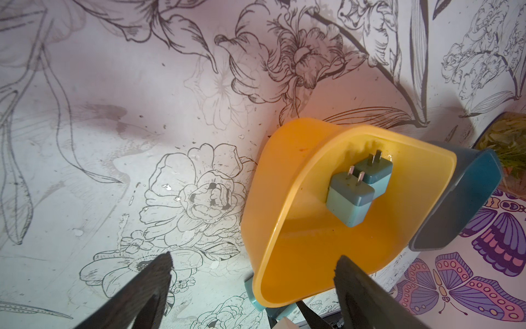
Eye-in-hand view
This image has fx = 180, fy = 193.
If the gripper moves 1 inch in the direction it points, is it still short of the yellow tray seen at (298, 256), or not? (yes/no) yes
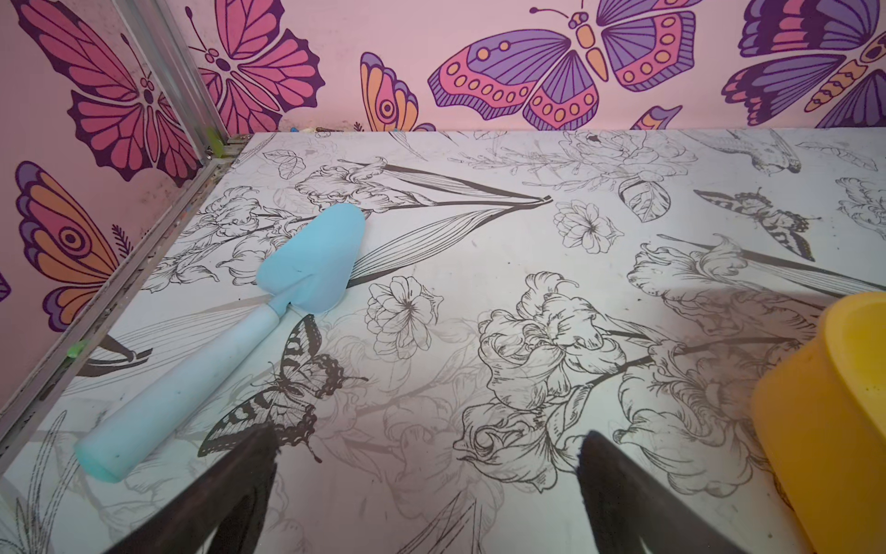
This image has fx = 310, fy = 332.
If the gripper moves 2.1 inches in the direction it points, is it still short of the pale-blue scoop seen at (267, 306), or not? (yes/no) yes
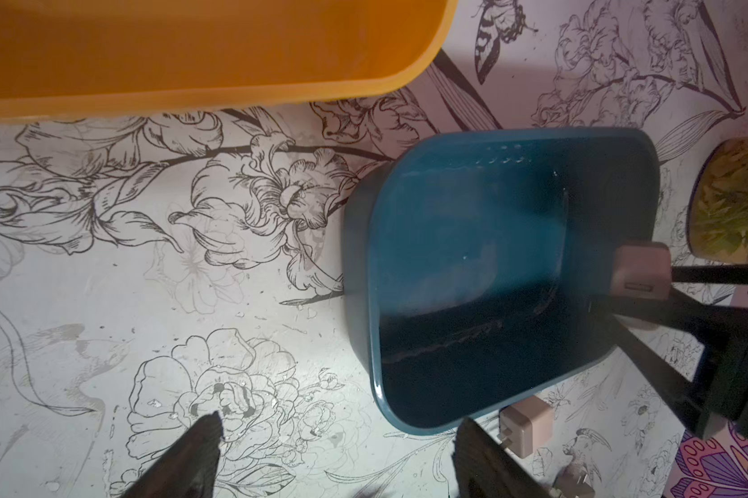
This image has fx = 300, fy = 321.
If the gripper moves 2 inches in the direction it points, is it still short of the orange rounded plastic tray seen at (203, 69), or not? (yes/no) yes
